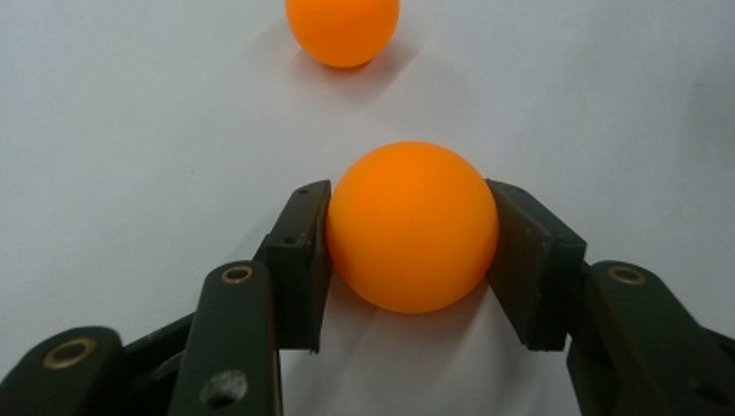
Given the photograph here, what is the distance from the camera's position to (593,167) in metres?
0.123

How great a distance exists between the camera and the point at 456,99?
138 millimetres

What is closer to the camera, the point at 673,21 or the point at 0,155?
the point at 0,155

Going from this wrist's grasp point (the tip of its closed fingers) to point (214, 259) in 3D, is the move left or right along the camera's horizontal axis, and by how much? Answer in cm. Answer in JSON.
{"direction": "left", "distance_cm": 5.4}

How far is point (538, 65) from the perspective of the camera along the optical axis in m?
0.146

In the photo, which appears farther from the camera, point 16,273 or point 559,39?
point 559,39

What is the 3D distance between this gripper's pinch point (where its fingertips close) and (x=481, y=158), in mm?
36

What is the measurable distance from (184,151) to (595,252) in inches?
5.27

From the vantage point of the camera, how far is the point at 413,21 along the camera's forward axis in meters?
0.159

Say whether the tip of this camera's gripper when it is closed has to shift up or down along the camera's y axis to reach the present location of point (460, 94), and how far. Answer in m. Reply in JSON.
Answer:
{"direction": "up", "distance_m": 0.044}

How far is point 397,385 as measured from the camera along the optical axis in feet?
0.302

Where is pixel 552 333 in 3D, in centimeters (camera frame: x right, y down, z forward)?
(3.7, 2.5, 7.5)

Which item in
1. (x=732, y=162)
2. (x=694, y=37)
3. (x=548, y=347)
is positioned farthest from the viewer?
(x=694, y=37)

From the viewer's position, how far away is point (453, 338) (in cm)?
9.7

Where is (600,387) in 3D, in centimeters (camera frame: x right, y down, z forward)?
(4.1, 3.2, 6.6)

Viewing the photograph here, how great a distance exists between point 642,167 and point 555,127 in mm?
30

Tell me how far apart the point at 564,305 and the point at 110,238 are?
0.123m

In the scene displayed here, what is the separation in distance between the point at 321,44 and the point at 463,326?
0.100 meters

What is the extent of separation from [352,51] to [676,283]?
0.120 m

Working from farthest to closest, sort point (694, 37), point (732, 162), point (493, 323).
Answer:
1. point (694, 37)
2. point (732, 162)
3. point (493, 323)

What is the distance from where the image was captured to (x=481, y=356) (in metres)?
0.095

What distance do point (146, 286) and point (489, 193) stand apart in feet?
0.313

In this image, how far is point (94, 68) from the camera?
0.487ft

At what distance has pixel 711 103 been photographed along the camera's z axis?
0.442 feet

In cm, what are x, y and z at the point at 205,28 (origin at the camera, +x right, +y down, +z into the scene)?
(-6.9, -7.6, 15.9)

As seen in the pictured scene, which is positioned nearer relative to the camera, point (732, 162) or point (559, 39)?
point (732, 162)

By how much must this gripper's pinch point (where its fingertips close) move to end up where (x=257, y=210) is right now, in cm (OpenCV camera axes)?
(-4.4, -0.1, 0.5)
